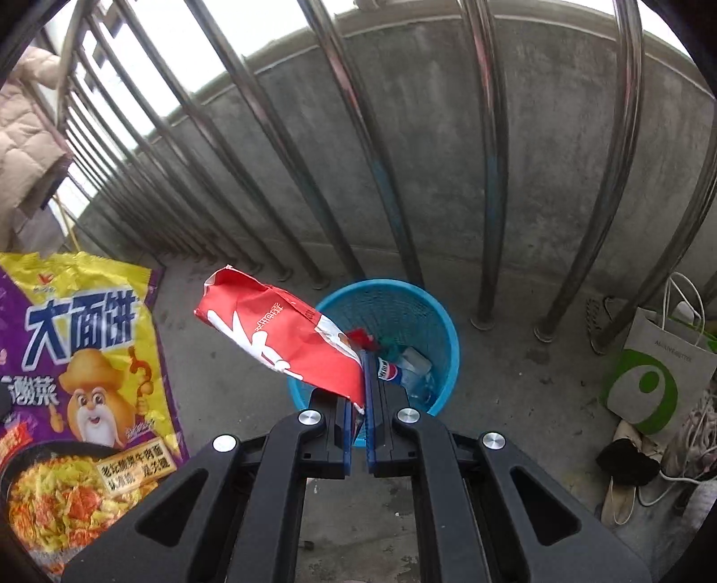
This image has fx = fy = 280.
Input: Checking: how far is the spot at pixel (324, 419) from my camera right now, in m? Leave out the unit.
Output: 0.080
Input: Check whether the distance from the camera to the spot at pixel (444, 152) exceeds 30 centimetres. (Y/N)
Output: Y
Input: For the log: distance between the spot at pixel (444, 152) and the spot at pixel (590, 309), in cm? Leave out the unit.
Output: 47.8
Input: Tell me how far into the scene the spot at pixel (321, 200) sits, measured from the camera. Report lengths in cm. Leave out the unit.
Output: 46.3
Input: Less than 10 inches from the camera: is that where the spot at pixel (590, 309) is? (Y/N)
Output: N
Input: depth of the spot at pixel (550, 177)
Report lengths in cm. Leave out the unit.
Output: 34.7
